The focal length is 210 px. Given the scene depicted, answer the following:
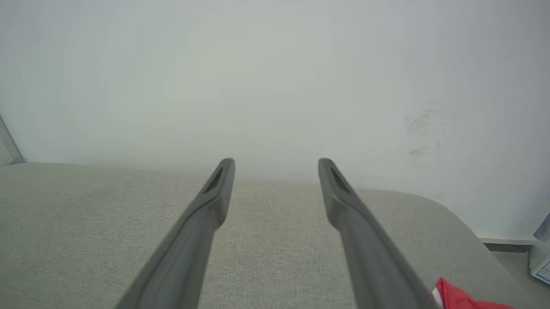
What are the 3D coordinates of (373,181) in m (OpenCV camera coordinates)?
(0.301, 0.081, 0.646)

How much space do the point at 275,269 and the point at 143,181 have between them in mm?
349

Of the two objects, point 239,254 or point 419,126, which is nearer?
point 239,254

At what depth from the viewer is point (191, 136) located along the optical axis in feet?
2.11

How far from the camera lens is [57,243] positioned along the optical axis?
0.950 ft

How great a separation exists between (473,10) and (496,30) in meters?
0.08

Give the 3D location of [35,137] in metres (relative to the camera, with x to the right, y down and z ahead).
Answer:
(-0.882, -0.061, 0.727)

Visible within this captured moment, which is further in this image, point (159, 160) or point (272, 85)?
point (159, 160)

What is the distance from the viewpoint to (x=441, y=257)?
1.001 feet

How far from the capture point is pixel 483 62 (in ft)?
1.58

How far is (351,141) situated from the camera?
1.971 ft

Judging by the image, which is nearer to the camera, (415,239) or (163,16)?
(415,239)

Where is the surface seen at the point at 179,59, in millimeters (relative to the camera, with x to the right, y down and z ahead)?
(-253, -251, 551)

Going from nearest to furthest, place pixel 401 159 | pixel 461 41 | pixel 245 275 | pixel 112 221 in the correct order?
pixel 245 275 < pixel 112 221 < pixel 461 41 < pixel 401 159

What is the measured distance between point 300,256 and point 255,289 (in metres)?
0.07

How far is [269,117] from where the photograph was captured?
1.951ft

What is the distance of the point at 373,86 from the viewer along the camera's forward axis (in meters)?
0.53

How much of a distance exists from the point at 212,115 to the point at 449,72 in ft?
2.03

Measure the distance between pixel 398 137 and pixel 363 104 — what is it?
13.9 centimetres

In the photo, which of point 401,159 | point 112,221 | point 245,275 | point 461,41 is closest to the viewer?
point 245,275

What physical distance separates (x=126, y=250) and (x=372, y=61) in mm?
611

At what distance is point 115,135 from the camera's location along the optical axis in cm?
67.8

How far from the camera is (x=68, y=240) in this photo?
0.969 ft
